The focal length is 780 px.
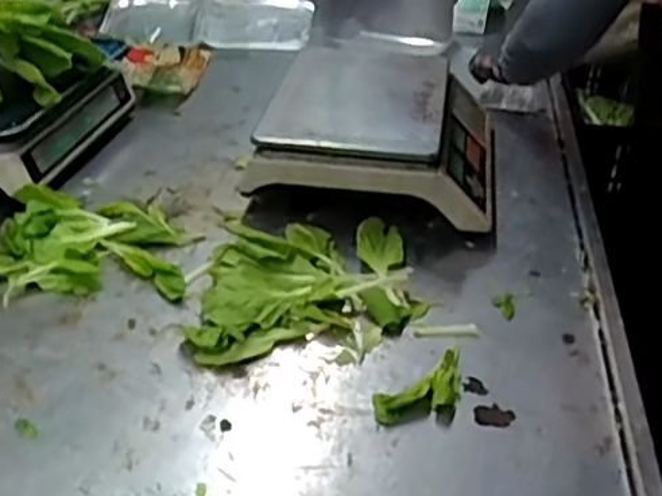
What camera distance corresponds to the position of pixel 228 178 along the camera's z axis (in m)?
1.064

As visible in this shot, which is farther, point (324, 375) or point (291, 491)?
point (324, 375)

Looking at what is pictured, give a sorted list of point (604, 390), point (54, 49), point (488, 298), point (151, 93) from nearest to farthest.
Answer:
point (604, 390), point (488, 298), point (54, 49), point (151, 93)

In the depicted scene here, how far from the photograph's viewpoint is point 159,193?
1.041 meters

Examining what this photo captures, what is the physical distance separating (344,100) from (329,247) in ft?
0.808

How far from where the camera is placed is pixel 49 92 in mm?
993

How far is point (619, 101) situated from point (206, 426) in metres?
1.058

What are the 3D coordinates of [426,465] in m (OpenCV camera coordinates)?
(0.082, 0.187, 0.665)

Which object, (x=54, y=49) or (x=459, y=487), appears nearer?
(x=459, y=487)

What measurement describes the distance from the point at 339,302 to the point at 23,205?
16.79 inches

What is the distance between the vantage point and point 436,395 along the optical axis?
725mm

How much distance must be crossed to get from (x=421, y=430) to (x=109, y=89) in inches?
29.27

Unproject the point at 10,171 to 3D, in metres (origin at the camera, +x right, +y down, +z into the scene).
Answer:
(-0.391, -0.093, 0.962)

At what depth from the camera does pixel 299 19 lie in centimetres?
157.3

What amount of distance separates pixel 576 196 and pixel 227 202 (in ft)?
1.493

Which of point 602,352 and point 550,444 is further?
point 602,352

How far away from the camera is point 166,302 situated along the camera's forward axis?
848 millimetres

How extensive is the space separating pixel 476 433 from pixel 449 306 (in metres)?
0.171

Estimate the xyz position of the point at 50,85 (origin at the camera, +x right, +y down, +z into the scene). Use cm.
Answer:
(-35.4, -20.5, 99.4)

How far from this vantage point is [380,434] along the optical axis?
697 mm

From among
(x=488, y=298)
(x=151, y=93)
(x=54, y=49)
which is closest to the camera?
(x=488, y=298)

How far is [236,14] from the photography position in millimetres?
1585

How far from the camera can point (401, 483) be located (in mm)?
651
